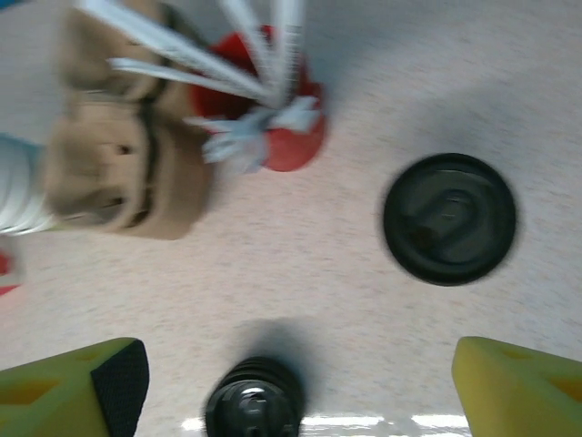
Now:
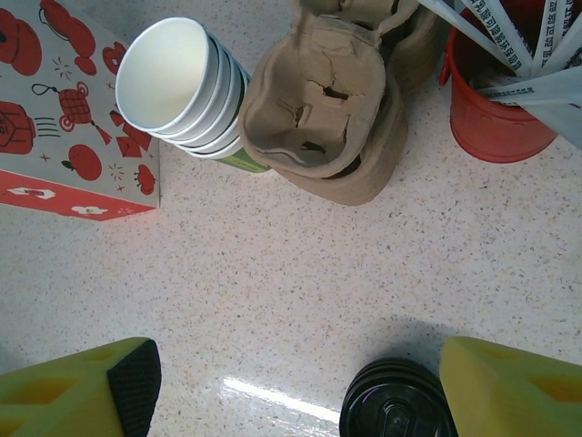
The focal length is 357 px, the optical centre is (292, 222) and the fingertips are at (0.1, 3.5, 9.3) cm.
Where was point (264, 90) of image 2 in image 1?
[60, 164]
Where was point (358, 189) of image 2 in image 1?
[165, 226]
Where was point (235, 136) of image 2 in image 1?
[42, 210]
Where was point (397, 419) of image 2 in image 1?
[254, 409]
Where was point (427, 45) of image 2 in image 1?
[187, 99]
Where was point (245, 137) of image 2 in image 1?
[53, 209]
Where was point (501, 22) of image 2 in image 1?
[218, 69]
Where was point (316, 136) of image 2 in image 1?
[119, 190]
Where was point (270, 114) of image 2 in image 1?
[71, 183]
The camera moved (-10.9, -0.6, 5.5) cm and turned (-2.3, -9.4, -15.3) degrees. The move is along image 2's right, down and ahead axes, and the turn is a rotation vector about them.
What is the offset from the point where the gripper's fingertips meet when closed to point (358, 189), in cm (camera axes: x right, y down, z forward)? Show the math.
Same point in image 1: (165, 226)
Lens distortion: small
Corrected for the turn = (165, 226) rotated by (2.3, 9.4, 15.3) degrees = (232, 187)
Disparity in x = 232 - 358 = -126 px
Pixels from centre = 232 - 292 = -60 px
Depth = (focal length * move right - pixels from centre * move ahead) / disparity = (357 * (-10.9) - (-60) * 5.5) / (-126) = (-3891.3 - (-330)) / (-126) = -3561.3 / (-126) = 28.3 cm
Right of the camera = (x - centre x) * depth / focal length = (358 - 292) * 28.3 / 357 = 5.2 cm
Down from the camera = (y - centre y) * depth / focal length = (189 - 222) * 28.3 / 357 = -2.6 cm
From the fingertips = (right, down, depth) - fingertips = (5.2, -2.6, 28.3) - (0.1, 3.5, 9.3) = (5.1, -6.1, 19.0) cm
Between the fingers? no
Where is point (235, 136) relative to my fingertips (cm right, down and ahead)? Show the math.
Same point in image 1: (42, 210)
Lens distortion: small
Corrected for the turn = (42, 210) rotated by (2.3, 9.4, 15.3) degrees = (132, 145)
Disparity in x = 132 - 235 = -103 px
Pixels from centre = 132 - 292 = -160 px
Depth = (focal length * move right - pixels from centre * move ahead) / disparity = (357 * (-10.9) - (-160) * 5.5) / (-103) = (-3891.3 - (-880)) / (-103) = -3011.3 / (-103) = 29.2 cm
Right of the camera = (x - centre x) * depth / focal length = (235 - 292) * 29.2 / 357 = -4.7 cm
Down from the camera = (y - centre y) * depth / focal length = (136 - 222) * 29.2 / 357 = -7.0 cm
From the fingertips = (right, down, depth) - fingertips = (-4.7, -7.0, 29.2) - (0.1, 3.5, 9.3) = (-4.8, -10.5, 19.9) cm
Between the fingers? no
